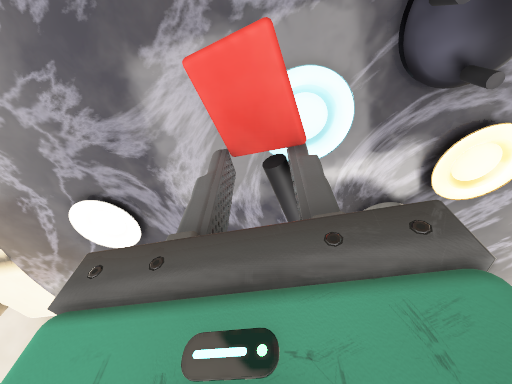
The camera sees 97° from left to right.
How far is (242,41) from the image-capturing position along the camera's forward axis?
0.098 m

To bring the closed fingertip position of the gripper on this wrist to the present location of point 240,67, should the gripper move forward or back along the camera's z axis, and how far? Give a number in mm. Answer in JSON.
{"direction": "back", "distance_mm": 45}

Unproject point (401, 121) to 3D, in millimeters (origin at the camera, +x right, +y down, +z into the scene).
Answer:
(170, -82, 265)

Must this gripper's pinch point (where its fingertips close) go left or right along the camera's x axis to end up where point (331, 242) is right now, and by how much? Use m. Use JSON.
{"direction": "right", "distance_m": 0.017}

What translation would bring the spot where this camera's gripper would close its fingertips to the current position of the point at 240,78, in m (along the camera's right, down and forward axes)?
(-0.010, -0.030, -0.042)

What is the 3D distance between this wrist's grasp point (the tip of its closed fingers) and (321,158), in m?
0.170

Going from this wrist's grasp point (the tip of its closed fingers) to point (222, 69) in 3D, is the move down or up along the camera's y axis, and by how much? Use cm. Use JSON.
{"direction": "up", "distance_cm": 3.4}

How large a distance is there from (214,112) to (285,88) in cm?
4.2

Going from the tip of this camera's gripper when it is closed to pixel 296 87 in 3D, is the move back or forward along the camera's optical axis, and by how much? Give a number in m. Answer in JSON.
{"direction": "forward", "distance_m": 0.085}

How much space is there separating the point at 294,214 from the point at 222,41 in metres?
0.111

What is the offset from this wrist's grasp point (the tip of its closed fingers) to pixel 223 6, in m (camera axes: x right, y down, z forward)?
(-0.032, -0.144, 0.055)

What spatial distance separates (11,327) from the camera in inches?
68.77

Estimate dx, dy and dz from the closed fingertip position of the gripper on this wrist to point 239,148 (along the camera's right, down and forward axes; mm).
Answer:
(-12, -2, -12)

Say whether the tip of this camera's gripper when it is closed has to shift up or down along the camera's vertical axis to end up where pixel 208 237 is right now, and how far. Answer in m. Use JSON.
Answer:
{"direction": "down", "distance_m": 0.038}

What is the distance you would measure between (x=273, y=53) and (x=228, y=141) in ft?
0.180

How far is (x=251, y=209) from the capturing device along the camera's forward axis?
355 millimetres

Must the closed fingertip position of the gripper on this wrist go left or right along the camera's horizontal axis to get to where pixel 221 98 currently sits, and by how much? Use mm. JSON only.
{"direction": "left", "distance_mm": 20}

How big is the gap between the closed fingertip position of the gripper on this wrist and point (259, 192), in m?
0.185

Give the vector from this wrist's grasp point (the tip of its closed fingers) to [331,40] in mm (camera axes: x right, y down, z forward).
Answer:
(71, -122, 69)

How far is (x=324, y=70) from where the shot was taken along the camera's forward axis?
0.225 m
